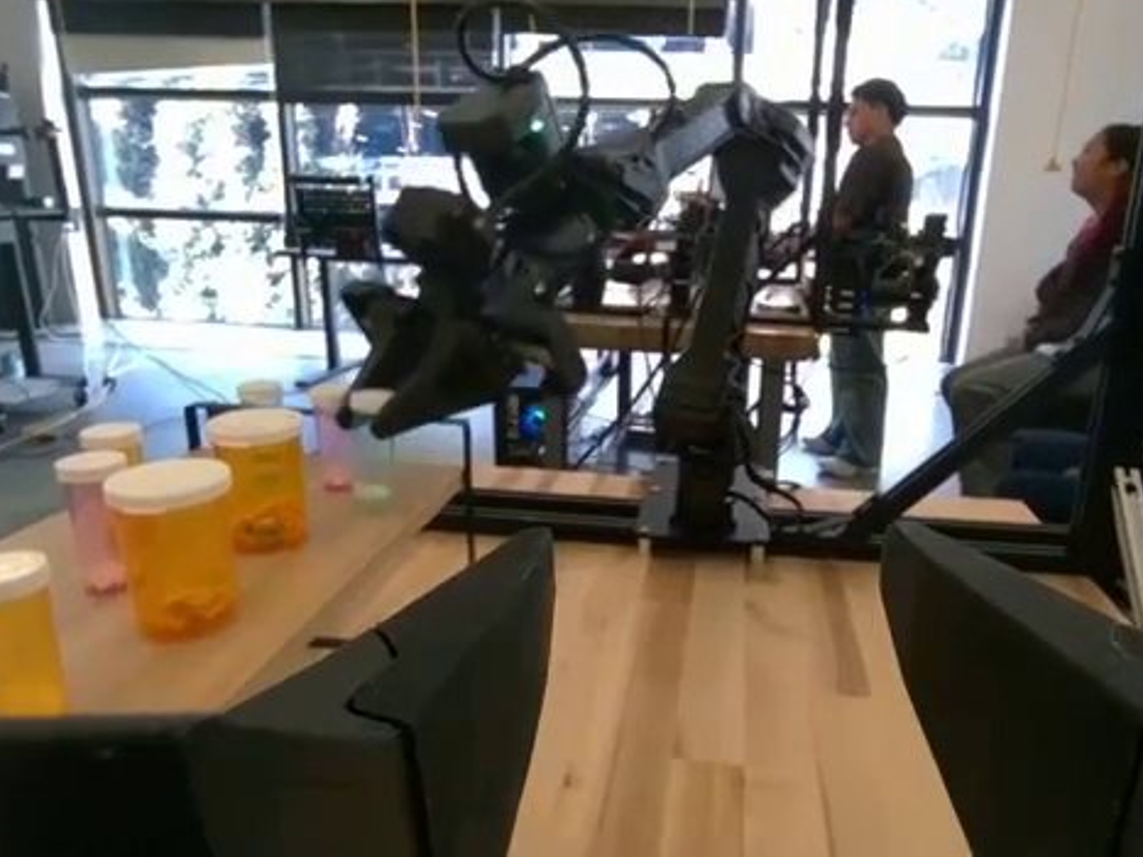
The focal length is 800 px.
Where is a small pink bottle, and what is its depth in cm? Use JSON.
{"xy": [84, 468], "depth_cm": 34.9}
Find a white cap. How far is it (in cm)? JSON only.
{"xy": [155, 488], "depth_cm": 31.5}
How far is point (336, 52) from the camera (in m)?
4.137
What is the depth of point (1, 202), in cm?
368.0
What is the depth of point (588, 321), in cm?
211.2
